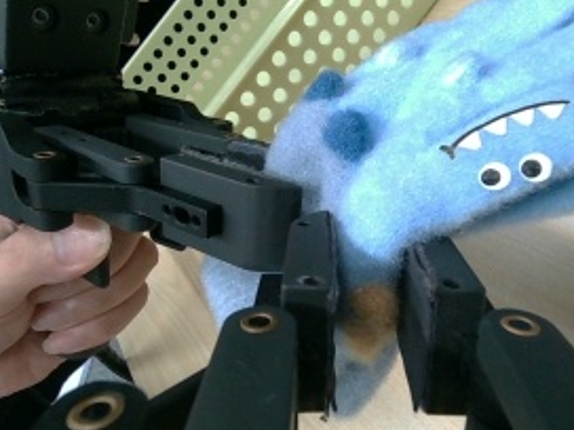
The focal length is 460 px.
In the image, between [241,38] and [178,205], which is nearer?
[178,205]

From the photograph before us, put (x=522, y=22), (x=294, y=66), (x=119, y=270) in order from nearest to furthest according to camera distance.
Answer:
1. (x=522, y=22)
2. (x=119, y=270)
3. (x=294, y=66)

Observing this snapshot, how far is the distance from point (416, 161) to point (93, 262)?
10.7 centimetres

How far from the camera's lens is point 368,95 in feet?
0.338

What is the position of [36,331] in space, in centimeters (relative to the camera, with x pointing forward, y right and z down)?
(19.1, -10.1, 4.7)

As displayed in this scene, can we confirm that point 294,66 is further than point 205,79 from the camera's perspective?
No

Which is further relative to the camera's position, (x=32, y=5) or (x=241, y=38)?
(x=241, y=38)

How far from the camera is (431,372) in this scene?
0.072 m

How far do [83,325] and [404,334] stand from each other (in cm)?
14.9

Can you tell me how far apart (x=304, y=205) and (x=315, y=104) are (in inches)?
0.96

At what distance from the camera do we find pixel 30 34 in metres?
0.161

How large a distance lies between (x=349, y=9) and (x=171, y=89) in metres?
0.228

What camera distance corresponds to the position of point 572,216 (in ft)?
0.610

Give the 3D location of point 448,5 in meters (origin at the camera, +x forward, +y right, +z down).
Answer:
(0.304, 0.110, -0.143)

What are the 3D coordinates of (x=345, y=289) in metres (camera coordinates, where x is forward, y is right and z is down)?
(0.091, 0.012, 0.015)

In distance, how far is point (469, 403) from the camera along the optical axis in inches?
2.69

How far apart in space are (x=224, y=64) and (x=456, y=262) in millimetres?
424

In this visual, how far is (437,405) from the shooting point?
7.4 centimetres

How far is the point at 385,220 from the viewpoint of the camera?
0.087 meters

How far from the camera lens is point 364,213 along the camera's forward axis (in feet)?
0.298

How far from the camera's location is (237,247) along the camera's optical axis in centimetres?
10.0

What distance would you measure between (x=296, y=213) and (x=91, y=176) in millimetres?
65

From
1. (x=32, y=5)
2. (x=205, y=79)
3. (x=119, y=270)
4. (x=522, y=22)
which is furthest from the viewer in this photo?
(x=205, y=79)
